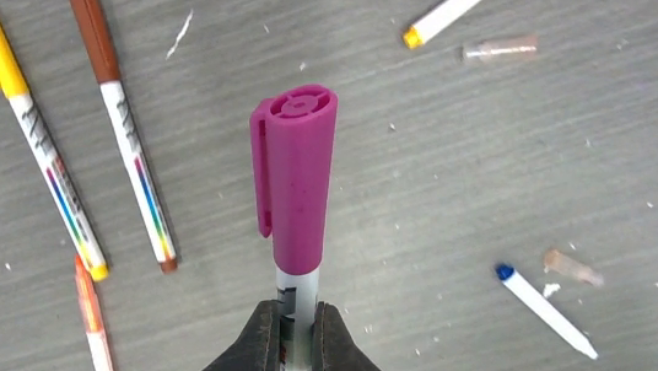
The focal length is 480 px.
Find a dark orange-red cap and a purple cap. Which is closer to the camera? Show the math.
Dark orange-red cap: at (85, 4), depth ≈ 21.9 cm
Purple cap: at (292, 125), depth ≈ 7.9 cm
Compare the depths: 7.9 < 21.9
Answer: purple cap
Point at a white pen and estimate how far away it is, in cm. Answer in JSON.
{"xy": [508, 274], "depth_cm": 26.2}
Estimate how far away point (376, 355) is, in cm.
28.6
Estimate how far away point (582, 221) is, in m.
0.260
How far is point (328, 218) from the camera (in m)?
0.260
